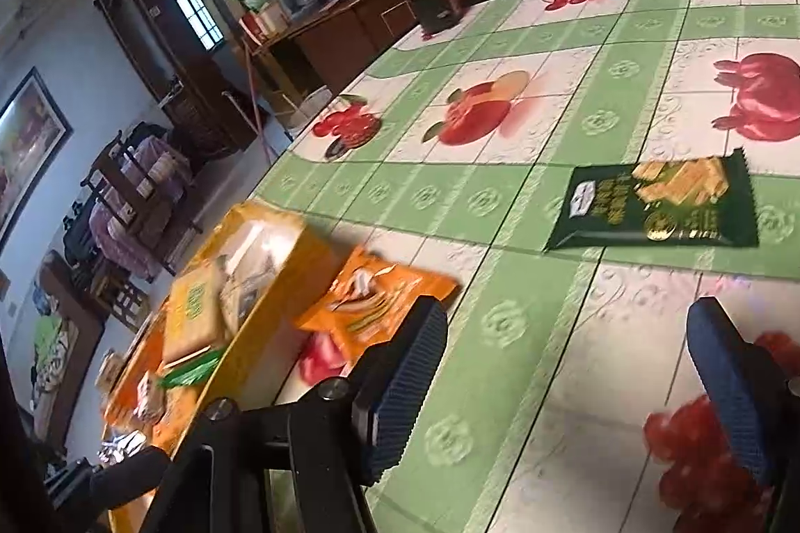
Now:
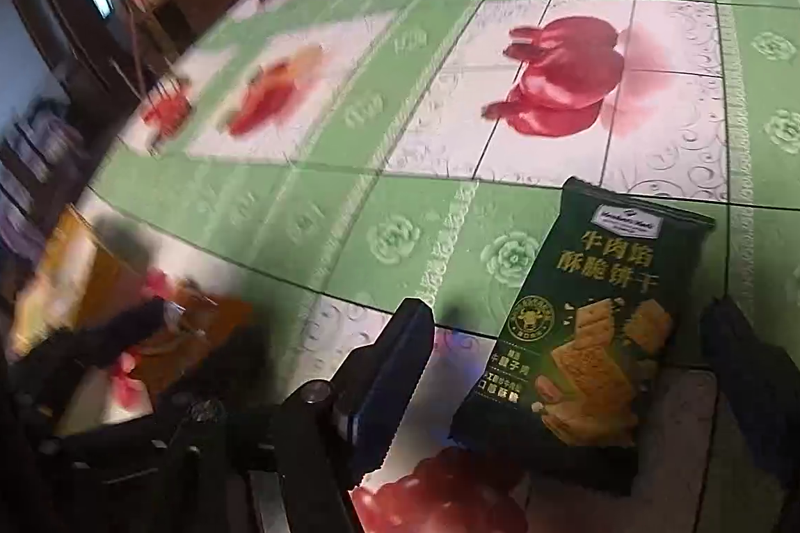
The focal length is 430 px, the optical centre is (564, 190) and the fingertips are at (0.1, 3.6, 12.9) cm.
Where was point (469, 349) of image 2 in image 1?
[748, 288]
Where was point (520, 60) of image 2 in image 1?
[731, 86]
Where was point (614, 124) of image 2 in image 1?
out of view
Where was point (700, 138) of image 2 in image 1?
out of view
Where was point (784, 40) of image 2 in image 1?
out of view
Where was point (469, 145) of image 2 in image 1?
[710, 148]
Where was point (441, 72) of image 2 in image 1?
[664, 94]
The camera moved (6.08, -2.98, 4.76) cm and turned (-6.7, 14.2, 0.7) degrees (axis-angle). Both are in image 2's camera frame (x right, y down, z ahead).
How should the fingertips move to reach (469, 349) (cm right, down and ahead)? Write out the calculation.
Match in image 1: (748, 288)
Lens distortion: too large to triangulate
Estimated depth ≈ 12.3 cm
Right of the camera ≈ -2.9 cm
Down from the camera ≈ 4.9 cm
Offset = (right, down, depth) − fingertips = (-2.9, 4.9, 12.3) − (0.1, 3.6, 12.9) = (-3.0, 1.3, -0.6) cm
Between the fingers? maybe
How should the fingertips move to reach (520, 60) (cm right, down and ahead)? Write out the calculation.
Match in image 1: (731, 86)
Lens distortion: too large to triangulate
Estimated depth ≈ 20.3 cm
Right of the camera ≈ -2.2 cm
Down from the camera ≈ -6.4 cm
Offset = (right, down, depth) − fingertips = (-2.2, -6.4, 20.3) − (0.1, 3.6, 12.9) = (-2.3, -10.0, 7.4) cm
Between the fingers? no
